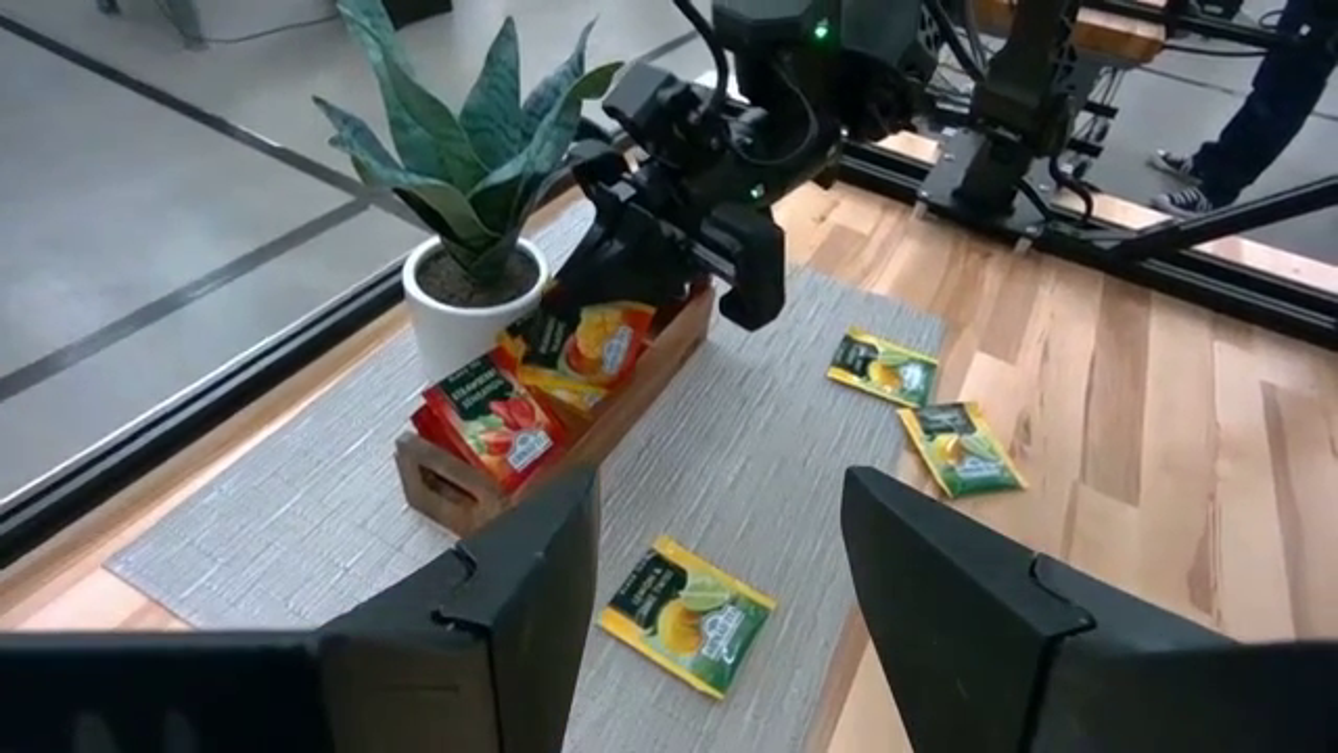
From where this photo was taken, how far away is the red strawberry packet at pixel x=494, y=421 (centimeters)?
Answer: 37.6
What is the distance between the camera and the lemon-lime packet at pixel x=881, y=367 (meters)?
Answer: 0.526
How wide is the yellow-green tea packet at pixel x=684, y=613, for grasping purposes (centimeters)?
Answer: 7.6
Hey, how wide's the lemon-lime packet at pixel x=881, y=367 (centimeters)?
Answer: 7.7
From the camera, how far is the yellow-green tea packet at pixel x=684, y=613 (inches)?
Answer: 14.3
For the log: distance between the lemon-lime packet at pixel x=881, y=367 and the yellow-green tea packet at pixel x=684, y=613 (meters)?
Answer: 0.262
